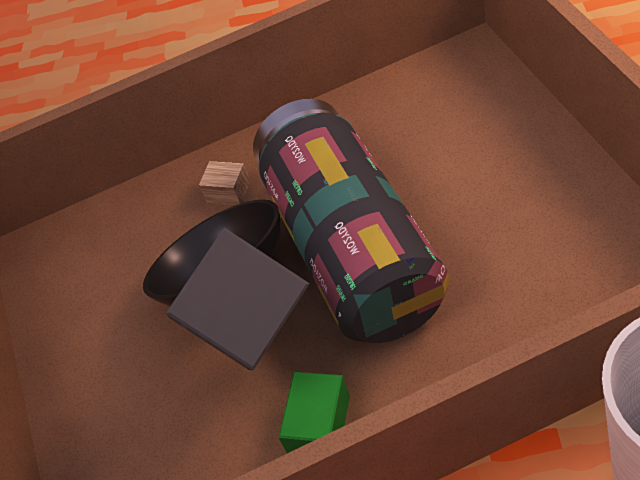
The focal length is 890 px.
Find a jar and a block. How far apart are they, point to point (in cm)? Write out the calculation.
Jar: at (348, 223), depth ≈ 46.9 cm
Block: at (237, 299), depth ≈ 42.7 cm
Offset across the image ≈ 6.6 cm
Depth offset = 46.9 - 42.7 = 4.2 cm
Total distance = sqrt(offset across the image^2 + depth offset^2) = sqrt(6.6^2 + 4.2^2) = 7.8 cm
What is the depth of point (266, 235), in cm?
49.2
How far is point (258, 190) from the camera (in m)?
0.586
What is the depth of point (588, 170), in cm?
54.1
